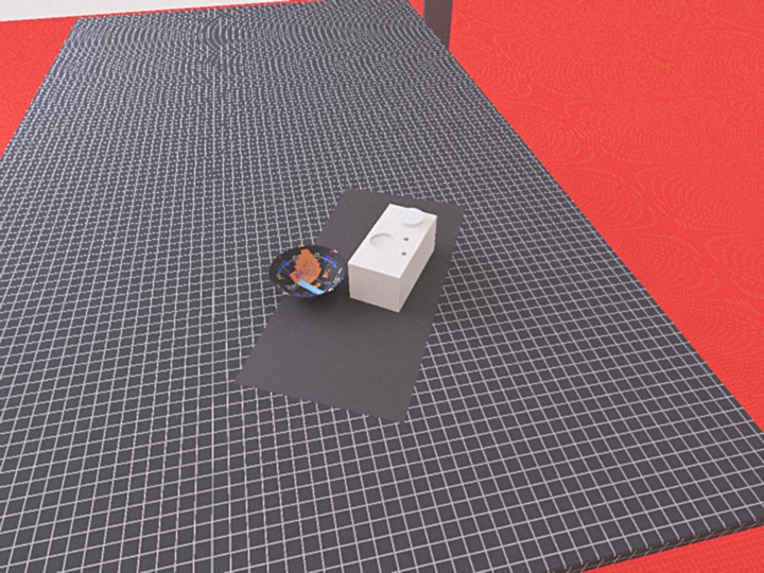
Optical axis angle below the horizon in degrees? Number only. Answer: 44
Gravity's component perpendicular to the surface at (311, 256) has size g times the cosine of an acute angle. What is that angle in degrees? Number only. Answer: 48
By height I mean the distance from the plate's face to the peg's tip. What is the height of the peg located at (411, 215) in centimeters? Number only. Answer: 0.8
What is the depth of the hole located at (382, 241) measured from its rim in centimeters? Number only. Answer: 0.6
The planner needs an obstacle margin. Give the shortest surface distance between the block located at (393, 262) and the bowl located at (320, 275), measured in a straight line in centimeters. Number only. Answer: 0.8
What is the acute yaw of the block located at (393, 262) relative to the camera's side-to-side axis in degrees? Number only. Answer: 67
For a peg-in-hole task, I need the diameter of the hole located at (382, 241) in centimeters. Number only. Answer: 3.6
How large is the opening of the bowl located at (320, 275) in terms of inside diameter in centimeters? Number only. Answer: 10.4
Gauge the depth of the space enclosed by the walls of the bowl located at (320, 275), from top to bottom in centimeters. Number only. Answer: 3.3
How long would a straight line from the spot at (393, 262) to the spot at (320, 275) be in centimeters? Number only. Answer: 12.5
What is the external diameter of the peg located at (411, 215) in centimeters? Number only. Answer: 3.6
